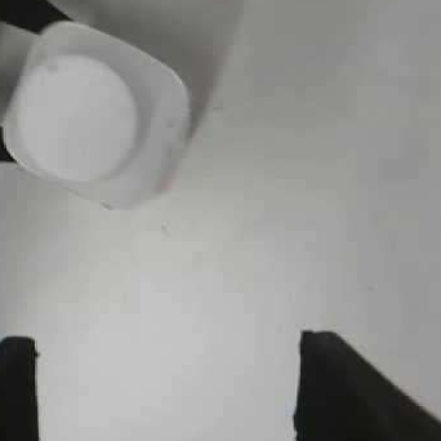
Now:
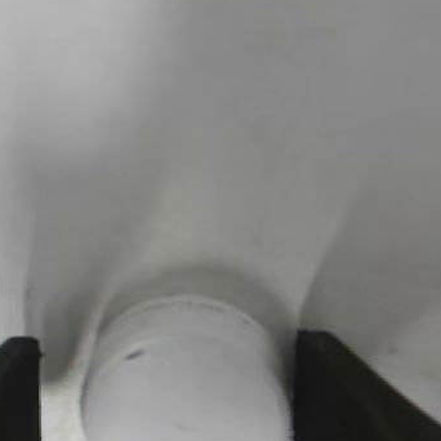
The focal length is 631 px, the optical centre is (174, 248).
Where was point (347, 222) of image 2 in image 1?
out of view
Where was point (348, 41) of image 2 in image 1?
out of view
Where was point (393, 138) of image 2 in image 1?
out of view
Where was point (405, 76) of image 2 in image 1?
out of view
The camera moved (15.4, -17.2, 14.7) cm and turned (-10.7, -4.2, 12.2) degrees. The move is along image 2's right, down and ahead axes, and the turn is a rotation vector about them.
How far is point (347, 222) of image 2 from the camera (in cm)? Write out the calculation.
Same point in image 1: out of view, so can't triangulate
Depth by eye: about 10.7 cm
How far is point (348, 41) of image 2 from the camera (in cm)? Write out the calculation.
Same point in image 1: out of view, so can't triangulate
Depth by eye: about 9.6 cm
